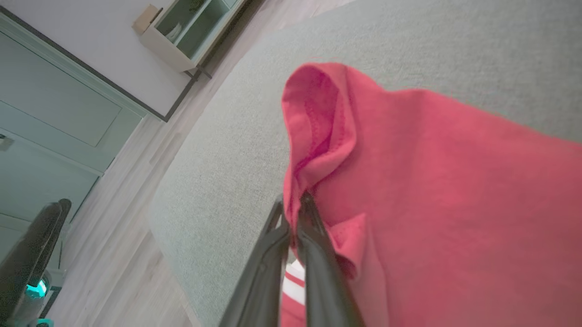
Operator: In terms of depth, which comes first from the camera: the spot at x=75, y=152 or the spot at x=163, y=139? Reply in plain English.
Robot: Going with the spot at x=163, y=139.
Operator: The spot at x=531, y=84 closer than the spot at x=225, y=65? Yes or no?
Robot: Yes.
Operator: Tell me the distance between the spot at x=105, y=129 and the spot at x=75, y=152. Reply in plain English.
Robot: About 0.38 m apart.
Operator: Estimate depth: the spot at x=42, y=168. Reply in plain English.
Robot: 2.17 m or so.
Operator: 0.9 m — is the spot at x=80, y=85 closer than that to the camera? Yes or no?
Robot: No.
